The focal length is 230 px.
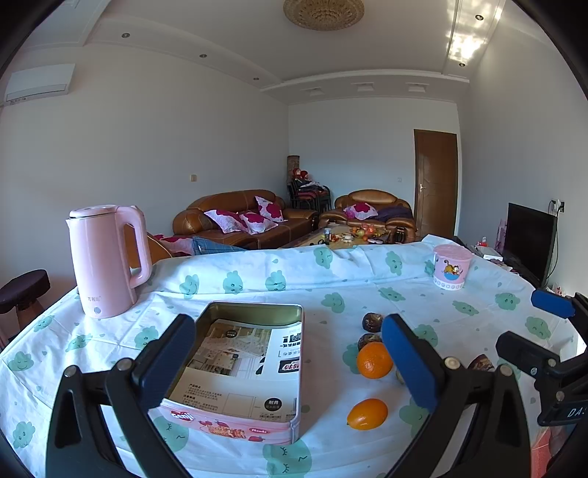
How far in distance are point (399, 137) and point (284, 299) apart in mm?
4326

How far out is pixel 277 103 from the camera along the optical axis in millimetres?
3904

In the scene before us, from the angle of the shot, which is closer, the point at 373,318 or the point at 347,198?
the point at 373,318

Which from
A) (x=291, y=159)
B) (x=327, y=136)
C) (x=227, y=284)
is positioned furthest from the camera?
(x=291, y=159)

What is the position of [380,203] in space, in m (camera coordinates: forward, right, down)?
(3.554, 1.594, -0.815)

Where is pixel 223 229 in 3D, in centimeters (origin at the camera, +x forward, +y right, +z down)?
(228.4, -67.4, -23.0)

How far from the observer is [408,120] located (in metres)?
3.284

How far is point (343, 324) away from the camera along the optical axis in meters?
0.348

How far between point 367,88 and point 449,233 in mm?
3112

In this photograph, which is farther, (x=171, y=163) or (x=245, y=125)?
(x=245, y=125)

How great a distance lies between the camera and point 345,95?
3.551 meters

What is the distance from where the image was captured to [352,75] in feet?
8.881

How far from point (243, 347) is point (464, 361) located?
0.326 metres

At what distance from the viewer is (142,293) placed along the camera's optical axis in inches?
17.08

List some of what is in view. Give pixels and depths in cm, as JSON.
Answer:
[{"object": "pink kettle", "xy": [107, 259], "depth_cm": 33.2}, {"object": "pink cartoon cup", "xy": [451, 267], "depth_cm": 40.0}, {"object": "pink rectangular tin", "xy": [239, 368], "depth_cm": 25.9}]

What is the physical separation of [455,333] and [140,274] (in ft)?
1.982

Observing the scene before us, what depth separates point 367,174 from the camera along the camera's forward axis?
3.919 meters

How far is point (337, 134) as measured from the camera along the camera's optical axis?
156.52 inches
